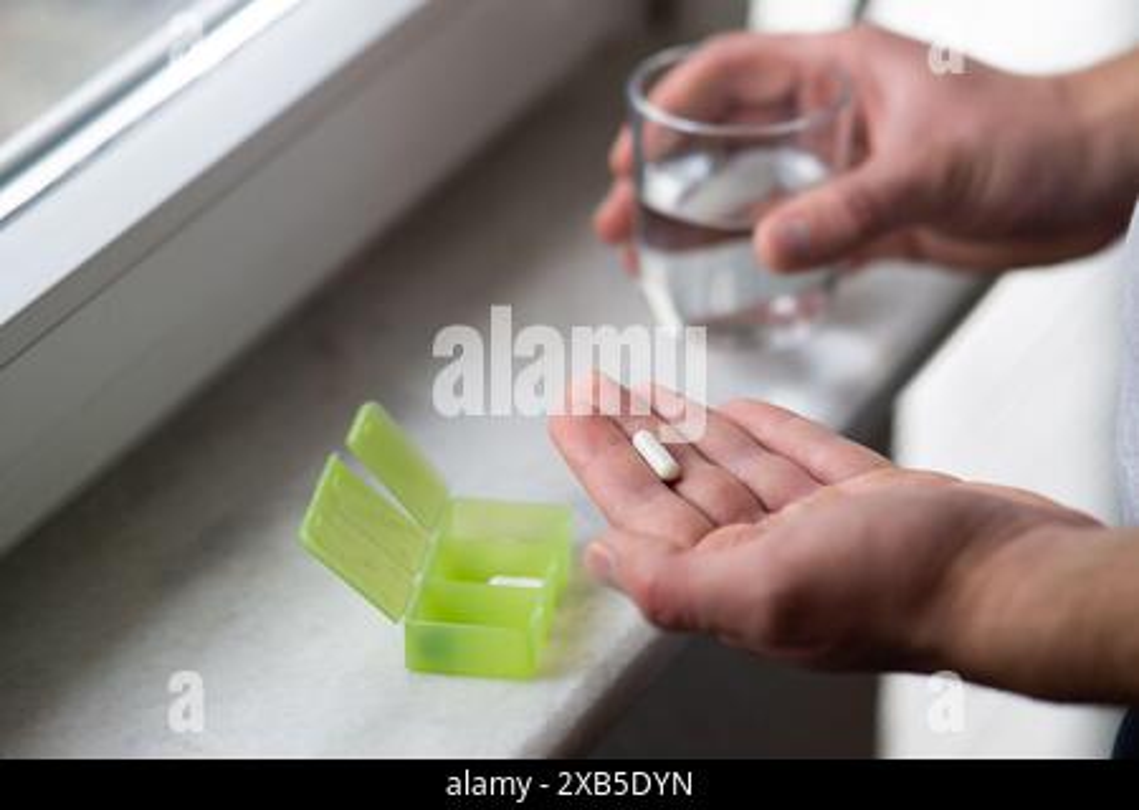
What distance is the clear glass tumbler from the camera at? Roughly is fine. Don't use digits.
eight hundred seventy-six millimetres

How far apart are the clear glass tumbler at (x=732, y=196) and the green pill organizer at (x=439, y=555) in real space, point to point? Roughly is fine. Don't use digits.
one hundred seventy-one millimetres

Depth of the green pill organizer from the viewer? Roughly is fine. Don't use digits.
seven hundred seventy-four millimetres

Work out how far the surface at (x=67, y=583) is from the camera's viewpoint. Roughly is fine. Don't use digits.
seven hundred ninety-three millimetres

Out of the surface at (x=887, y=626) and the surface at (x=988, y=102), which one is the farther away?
the surface at (x=988, y=102)

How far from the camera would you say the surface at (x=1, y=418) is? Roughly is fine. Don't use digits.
seven hundred sixty-one millimetres

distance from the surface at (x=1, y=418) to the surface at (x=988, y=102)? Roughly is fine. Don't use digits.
three hundred seventeen millimetres

